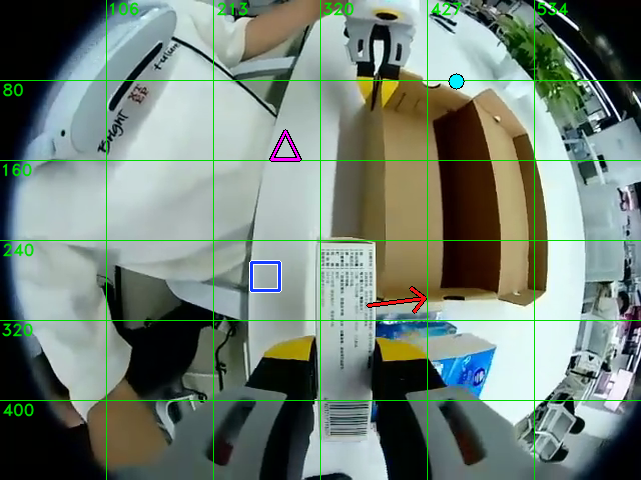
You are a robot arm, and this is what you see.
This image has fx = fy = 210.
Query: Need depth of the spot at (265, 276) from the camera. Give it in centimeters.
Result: 24.1
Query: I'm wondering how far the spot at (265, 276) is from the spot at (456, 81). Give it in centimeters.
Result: 59.0
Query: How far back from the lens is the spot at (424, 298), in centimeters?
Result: 17.7
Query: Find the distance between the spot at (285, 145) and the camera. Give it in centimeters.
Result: 26.0
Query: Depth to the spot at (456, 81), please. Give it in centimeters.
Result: 34.0
